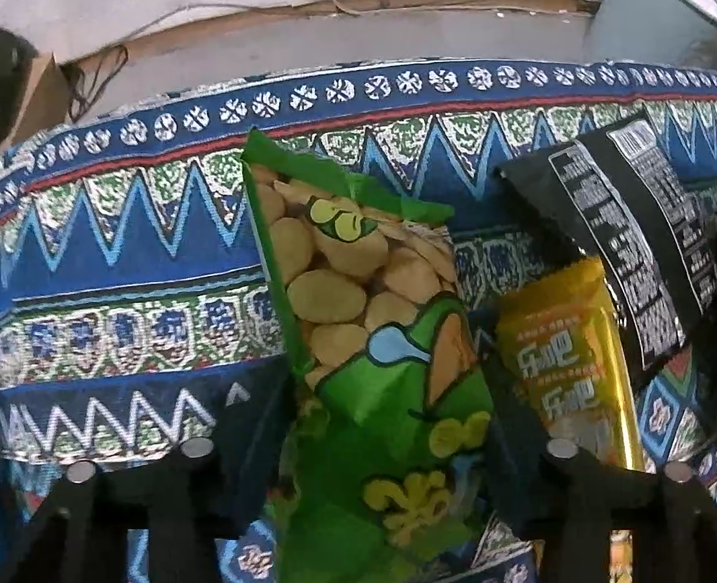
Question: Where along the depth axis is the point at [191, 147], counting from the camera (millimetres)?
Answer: 142

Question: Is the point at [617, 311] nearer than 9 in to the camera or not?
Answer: Yep

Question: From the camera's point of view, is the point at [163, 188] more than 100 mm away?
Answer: Yep

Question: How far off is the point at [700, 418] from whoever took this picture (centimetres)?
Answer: 14.7

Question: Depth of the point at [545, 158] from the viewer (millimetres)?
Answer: 141

